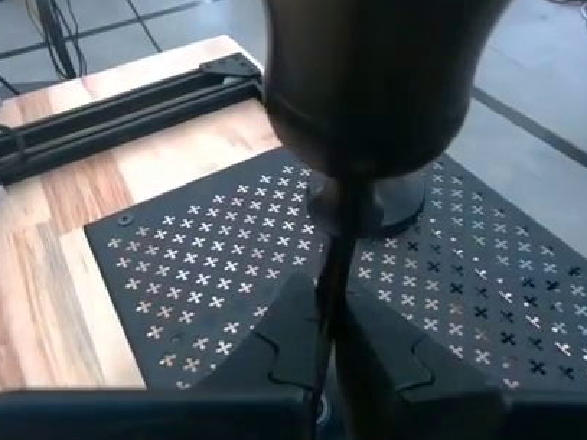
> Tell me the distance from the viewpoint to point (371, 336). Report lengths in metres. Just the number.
0.075
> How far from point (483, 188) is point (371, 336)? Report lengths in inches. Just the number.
9.2
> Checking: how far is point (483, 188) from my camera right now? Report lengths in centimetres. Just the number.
28.2
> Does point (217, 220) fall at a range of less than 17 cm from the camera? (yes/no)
no
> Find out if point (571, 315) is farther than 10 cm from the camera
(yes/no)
yes
